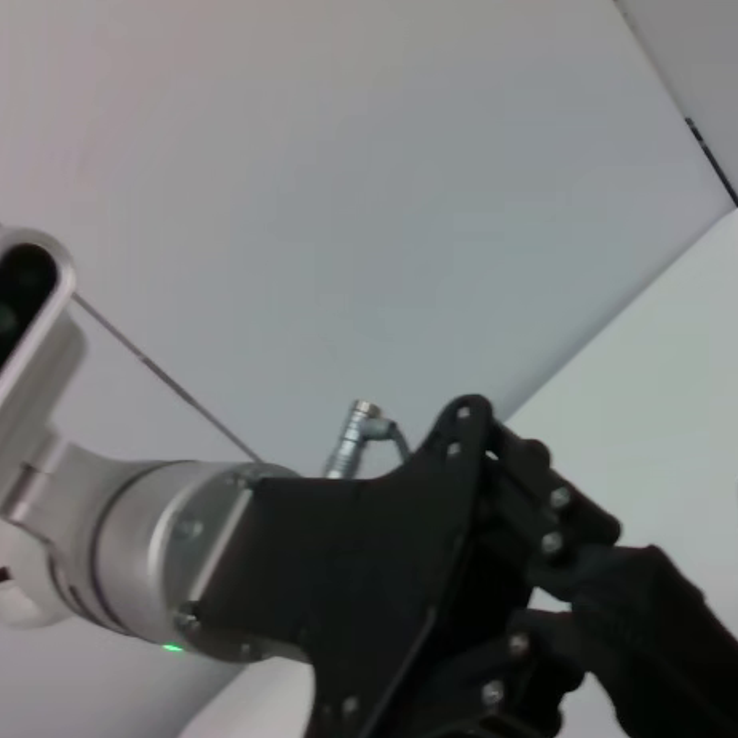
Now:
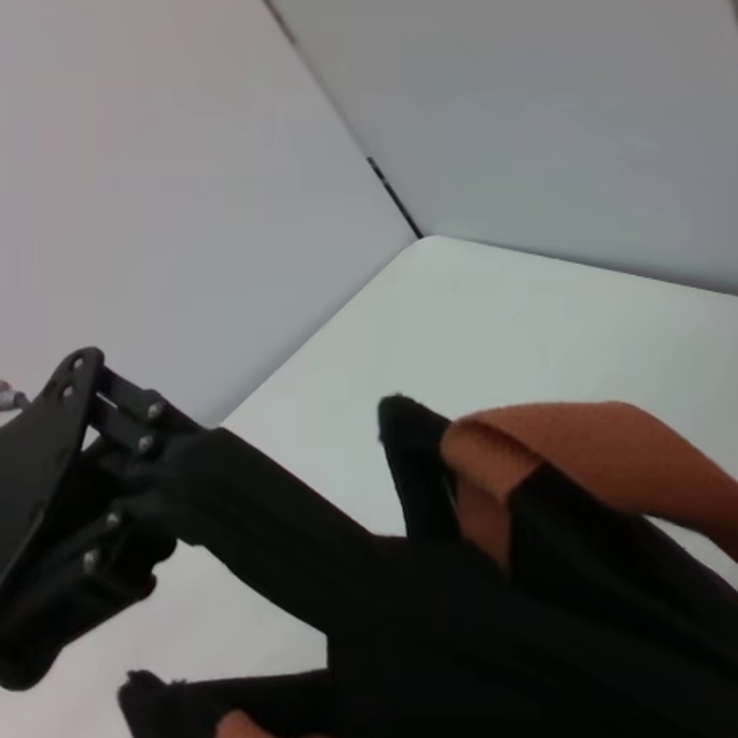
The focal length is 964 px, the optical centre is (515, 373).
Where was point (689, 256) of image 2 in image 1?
out of view
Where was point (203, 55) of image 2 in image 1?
[525, 18]
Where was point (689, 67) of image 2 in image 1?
out of view
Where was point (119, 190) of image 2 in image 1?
[440, 164]
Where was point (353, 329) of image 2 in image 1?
[664, 306]
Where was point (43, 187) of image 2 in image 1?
[371, 162]
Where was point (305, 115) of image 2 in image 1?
[624, 77]
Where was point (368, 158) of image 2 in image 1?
[686, 119]
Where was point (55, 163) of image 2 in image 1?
[382, 138]
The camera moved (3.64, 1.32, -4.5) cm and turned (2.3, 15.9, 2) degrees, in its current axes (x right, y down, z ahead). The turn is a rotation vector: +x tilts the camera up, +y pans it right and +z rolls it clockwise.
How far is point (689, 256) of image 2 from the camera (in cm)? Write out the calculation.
In image 1: out of view, so can't triangulate
Estimated depth ≈ 59.8 cm
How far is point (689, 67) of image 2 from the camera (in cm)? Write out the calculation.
In image 1: out of view, so can't triangulate
Estimated depth ≈ 47.6 cm
